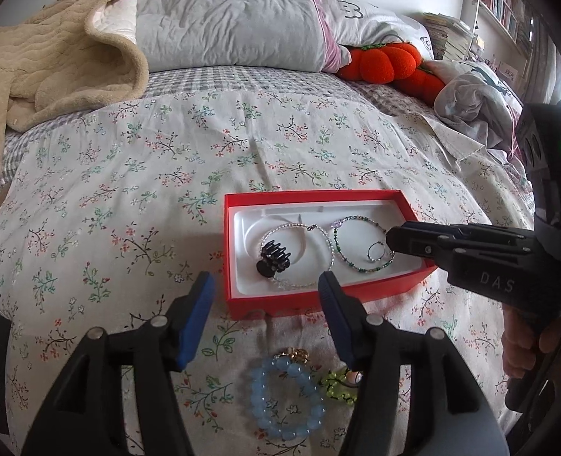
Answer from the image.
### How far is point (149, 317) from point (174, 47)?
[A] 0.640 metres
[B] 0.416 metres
A

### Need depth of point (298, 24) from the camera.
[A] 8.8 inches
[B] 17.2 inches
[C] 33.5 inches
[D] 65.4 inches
B

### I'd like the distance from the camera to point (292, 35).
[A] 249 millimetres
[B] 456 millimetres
B

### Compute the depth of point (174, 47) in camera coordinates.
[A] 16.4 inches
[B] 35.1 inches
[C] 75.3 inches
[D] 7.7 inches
A

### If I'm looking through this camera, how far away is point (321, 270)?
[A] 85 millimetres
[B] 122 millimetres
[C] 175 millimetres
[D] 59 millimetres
C

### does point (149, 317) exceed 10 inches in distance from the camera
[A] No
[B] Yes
A

